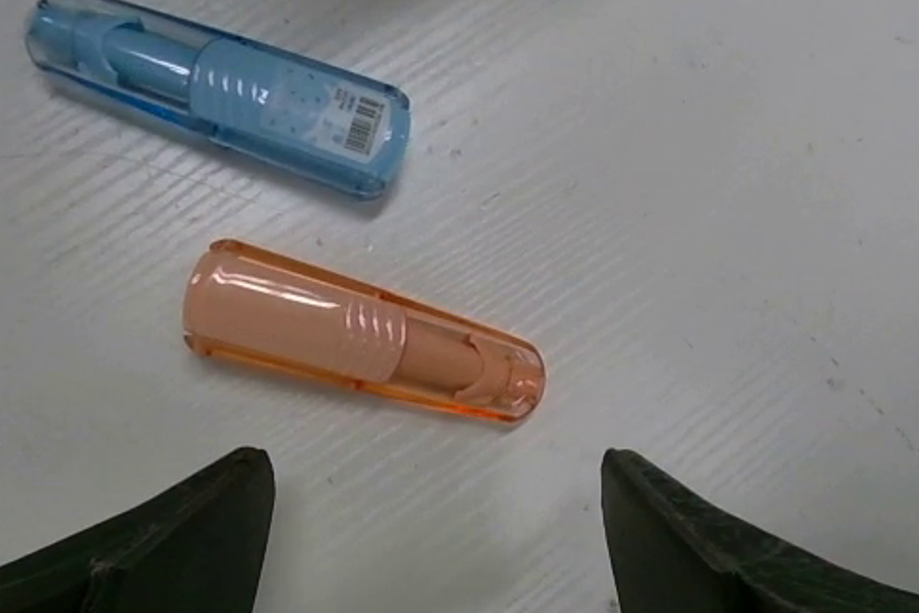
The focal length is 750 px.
For the orange highlighter @ (265, 309), the width is 24 millimetres.
The length of the blue highlighter @ (320, 122) is about 85 millimetres.
As the crow flies, the orange highlighter @ (265, 309) to the blue highlighter @ (320, 122) is 44 millimetres.
The true width of the blue highlighter @ (320, 122) is 23 millimetres.
